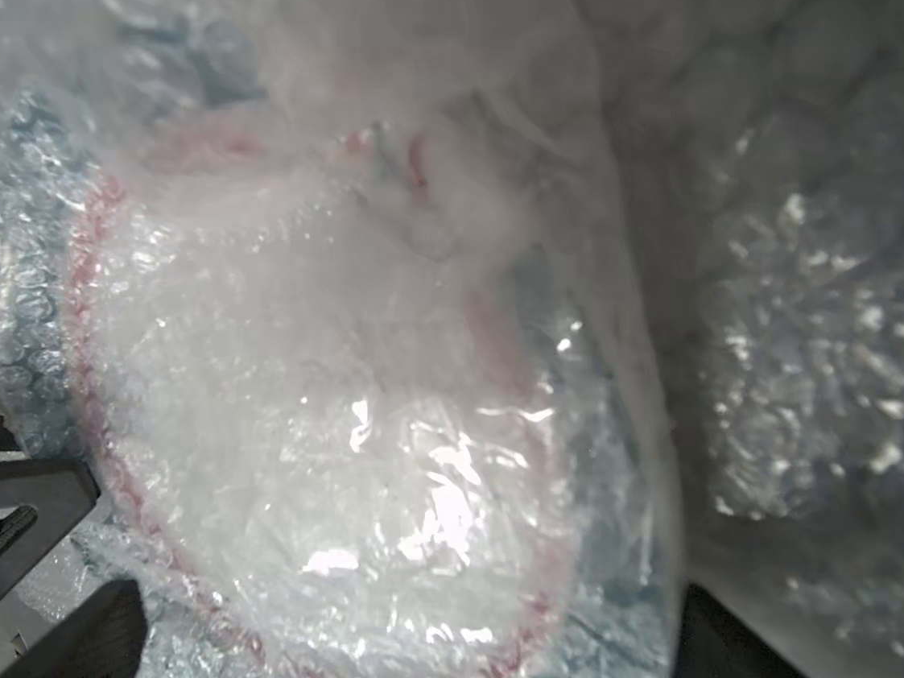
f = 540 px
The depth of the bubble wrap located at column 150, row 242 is 130 millimeters.
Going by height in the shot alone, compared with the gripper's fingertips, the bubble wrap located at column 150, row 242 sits higher.
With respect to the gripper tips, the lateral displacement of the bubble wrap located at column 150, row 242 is 65 millimeters left.
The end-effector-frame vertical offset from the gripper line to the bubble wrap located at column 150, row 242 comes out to 41 millimeters up.
